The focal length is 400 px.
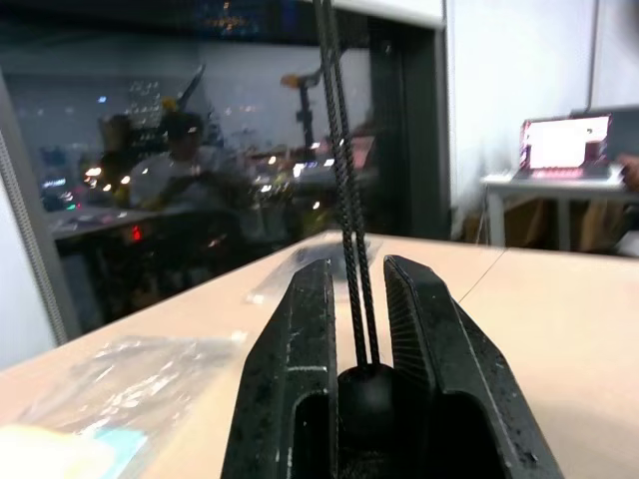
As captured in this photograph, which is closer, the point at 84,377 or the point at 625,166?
the point at 84,377

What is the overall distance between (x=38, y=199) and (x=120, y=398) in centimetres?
51.1

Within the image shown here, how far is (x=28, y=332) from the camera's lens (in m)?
0.65

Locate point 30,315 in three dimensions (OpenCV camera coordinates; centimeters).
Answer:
(-48.0, 12.5, 65.5)

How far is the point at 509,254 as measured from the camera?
0.63m

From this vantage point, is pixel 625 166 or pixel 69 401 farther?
pixel 625 166

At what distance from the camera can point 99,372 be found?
1.314ft

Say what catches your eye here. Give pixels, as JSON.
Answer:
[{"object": "thin cord", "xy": [343, 181]}]

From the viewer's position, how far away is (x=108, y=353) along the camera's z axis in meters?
0.44

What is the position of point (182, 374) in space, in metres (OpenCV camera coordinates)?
(-0.133, 0.131, 0.385)

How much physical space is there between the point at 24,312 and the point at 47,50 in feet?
1.80

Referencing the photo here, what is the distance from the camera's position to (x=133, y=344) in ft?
1.50

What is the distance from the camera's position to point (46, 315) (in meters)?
0.67

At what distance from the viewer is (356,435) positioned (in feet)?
0.24

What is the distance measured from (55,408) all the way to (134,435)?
9.9cm

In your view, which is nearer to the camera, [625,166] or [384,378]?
[384,378]

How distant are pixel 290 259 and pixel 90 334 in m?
0.33

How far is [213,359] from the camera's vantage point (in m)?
0.41
